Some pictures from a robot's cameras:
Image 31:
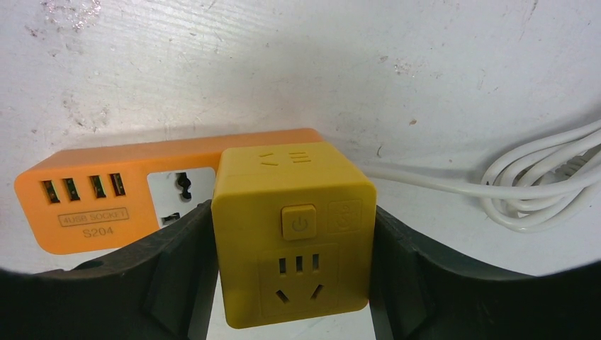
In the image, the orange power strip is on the left.
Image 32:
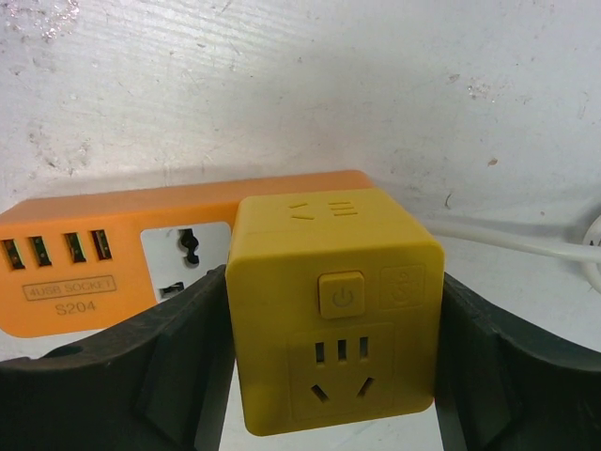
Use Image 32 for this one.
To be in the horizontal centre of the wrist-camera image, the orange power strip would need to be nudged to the right.
